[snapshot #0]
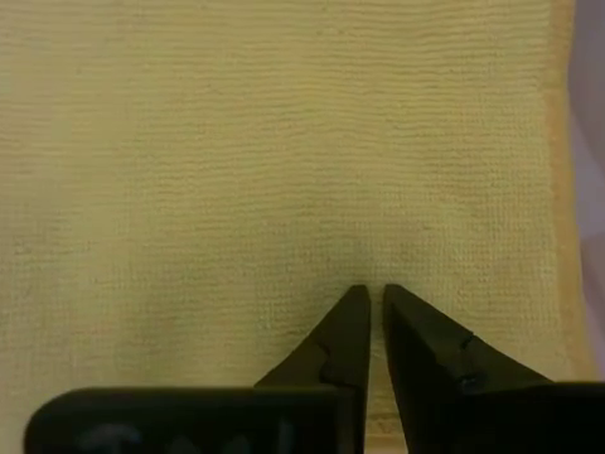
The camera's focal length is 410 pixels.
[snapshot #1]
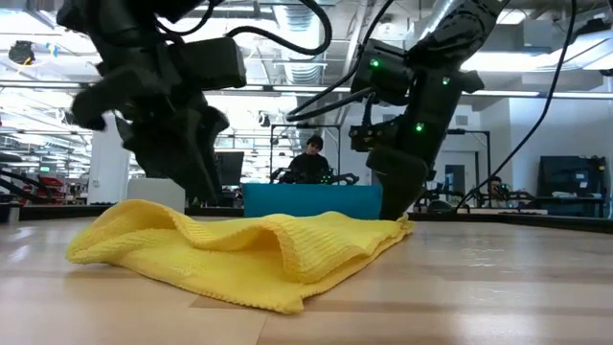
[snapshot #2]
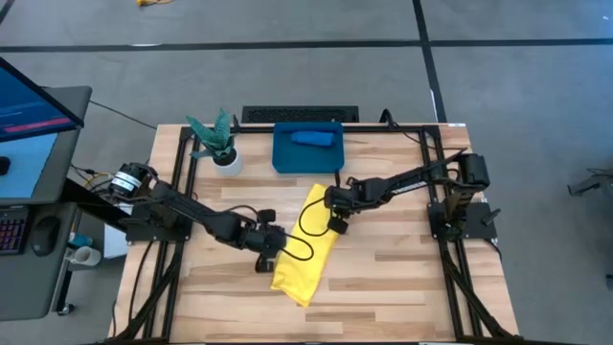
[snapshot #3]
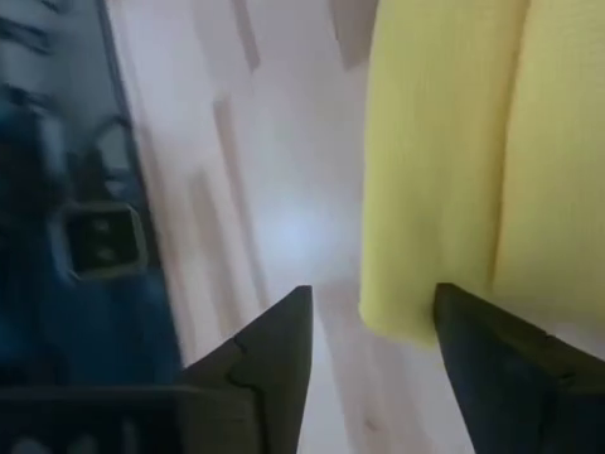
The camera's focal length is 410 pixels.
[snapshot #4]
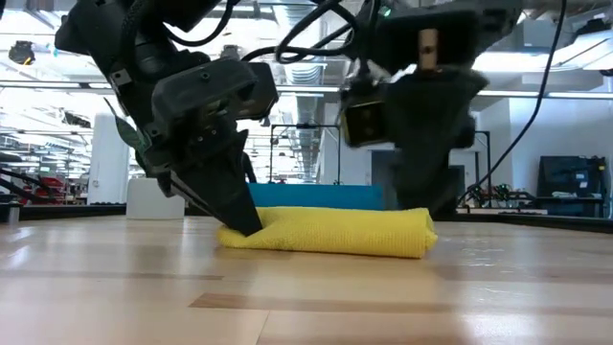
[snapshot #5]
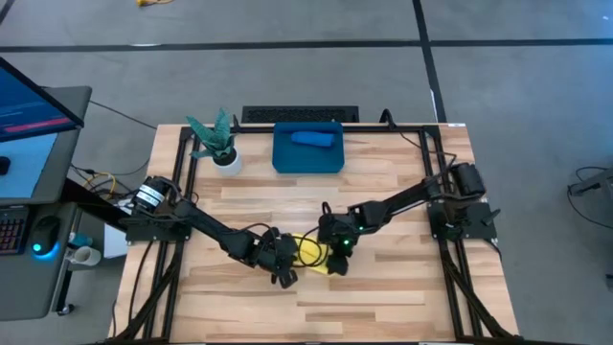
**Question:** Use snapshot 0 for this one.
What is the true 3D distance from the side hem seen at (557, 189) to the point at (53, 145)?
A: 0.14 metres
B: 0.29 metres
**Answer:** A: 0.14 metres

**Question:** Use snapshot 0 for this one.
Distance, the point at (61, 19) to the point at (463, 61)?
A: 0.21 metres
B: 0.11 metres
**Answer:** B: 0.11 metres

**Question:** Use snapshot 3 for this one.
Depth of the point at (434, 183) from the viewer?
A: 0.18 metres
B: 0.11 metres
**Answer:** B: 0.11 metres

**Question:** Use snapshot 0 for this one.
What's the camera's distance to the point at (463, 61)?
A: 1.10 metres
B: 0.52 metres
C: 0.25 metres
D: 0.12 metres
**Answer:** D: 0.12 metres

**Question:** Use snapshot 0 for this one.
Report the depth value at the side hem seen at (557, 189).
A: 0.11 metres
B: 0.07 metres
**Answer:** A: 0.11 metres

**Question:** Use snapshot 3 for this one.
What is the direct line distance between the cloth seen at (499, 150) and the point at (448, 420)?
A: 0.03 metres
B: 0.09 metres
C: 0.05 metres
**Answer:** B: 0.09 metres

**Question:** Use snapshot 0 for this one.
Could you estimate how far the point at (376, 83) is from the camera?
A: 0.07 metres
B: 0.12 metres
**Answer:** B: 0.12 metres

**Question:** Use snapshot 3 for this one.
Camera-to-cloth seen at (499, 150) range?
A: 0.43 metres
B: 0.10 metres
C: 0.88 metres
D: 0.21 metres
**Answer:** B: 0.10 metres

